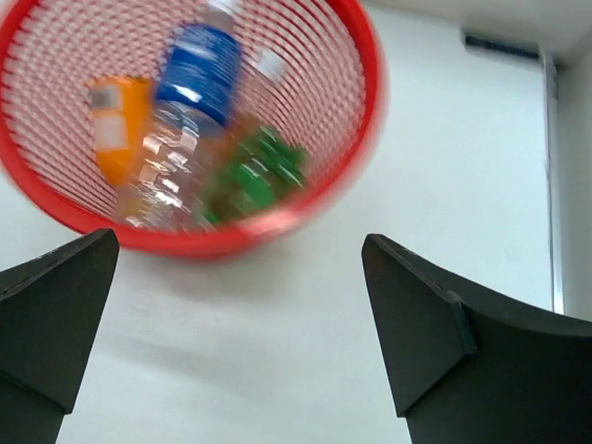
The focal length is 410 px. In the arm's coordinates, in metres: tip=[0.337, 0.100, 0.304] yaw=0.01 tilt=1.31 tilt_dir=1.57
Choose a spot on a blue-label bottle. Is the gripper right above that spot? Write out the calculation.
Blue-label bottle: at (198, 71)
Where the gripper would land: (238, 331)
Error right in the picture ≈ -0.035 m
Error up in the picture ≈ 0.168 m
Picture right, in the arm's axes = (cos(yaw), sin(yaw)) = (cos(0.01), sin(0.01)) = (1.000, 0.010)
Picture up, in the arm's axes = (-sin(yaw), cos(yaw)) = (-0.010, 1.000)
Move = error right * picture right + error up * picture up = -0.035 * (1.000, 0.010) + 0.168 * (-0.010, 1.000) = (-0.037, 0.168) m
Target = tip + move = (0.337, 0.100) + (-0.037, 0.168) = (0.300, 0.268) m
Distance to move = sqrt((-0.037)^2 + 0.168^2) = 0.172 m
Lined up (within 0.02 m)? 0.172 >= 0.02, so no
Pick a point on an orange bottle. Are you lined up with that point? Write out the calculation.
Orange bottle: at (118, 129)
Where the gripper would land: (238, 331)
Error right in the picture ≈ -0.099 m
Error up in the picture ≈ 0.135 m
Picture right, in the arm's axes = (cos(yaw), sin(yaw)) = (cos(0.01), sin(0.01)) = (1.000, 0.010)
Picture up, in the arm's axes = (-sin(yaw), cos(yaw)) = (-0.010, 1.000)
Move = error right * picture right + error up * picture up = -0.099 * (1.000, 0.010) + 0.135 * (-0.010, 1.000) = (-0.100, 0.134) m
Target = tip + move = (0.337, 0.100) + (-0.100, 0.134) = (0.237, 0.234) m
Distance to move = sqrt((-0.100)^2 + 0.134^2) = 0.167 m
Lined up (within 0.02 m)? 0.167 >= 0.02, so no
